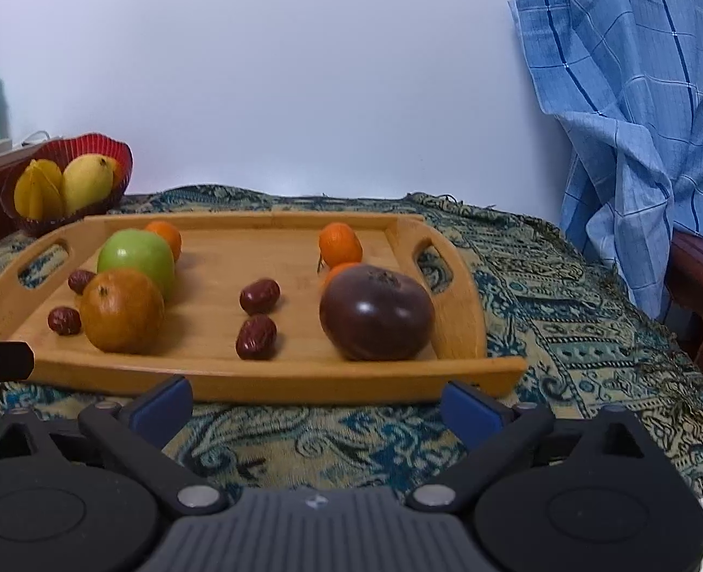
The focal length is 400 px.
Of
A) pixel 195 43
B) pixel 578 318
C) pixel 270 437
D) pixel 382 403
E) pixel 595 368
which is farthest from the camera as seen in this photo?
pixel 195 43

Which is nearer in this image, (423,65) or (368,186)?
(423,65)

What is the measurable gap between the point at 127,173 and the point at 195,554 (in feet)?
1.965

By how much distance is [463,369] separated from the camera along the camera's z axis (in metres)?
0.207

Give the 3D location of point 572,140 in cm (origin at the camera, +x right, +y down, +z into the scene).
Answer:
(41.2, -26.4, 63.1)

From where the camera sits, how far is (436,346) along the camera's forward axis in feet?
0.828

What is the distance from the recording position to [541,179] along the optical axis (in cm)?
71.5

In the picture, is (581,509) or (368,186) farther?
(368,186)

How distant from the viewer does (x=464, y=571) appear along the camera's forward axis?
4.1 cm

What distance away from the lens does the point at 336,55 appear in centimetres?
61.5

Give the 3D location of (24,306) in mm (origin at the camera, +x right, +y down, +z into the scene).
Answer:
(-258, 17, 244)

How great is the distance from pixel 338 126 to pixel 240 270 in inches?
17.16

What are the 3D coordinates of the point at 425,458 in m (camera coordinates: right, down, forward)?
(0.038, 0.086, 0.188)

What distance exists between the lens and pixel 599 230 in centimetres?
56.7

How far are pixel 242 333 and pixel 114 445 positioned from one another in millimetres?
164

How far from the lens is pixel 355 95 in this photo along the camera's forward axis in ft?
2.122

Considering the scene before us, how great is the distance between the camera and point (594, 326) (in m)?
0.310

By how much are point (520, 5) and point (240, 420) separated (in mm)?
733

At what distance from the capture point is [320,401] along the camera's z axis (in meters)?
0.208

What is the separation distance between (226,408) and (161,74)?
2.204 feet

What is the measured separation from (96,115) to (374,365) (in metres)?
0.767

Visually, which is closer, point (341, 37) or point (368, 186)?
point (341, 37)

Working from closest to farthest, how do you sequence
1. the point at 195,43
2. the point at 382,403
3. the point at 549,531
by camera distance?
the point at 549,531 → the point at 382,403 → the point at 195,43
